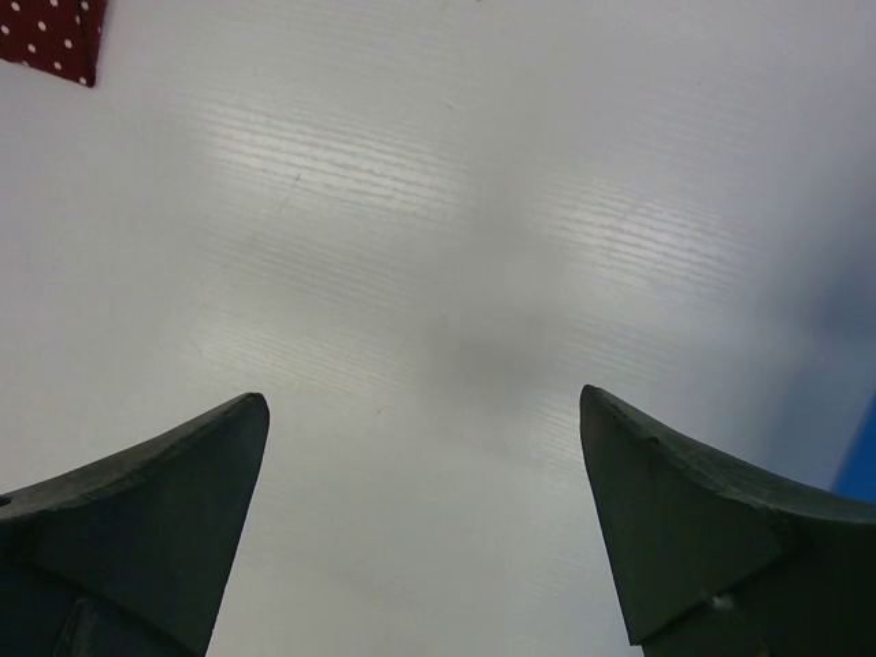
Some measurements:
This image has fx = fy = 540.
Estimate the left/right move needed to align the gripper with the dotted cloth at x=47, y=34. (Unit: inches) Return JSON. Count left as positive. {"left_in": 8.3}
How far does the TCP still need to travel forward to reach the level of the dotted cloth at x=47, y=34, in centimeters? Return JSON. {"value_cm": 22.7}
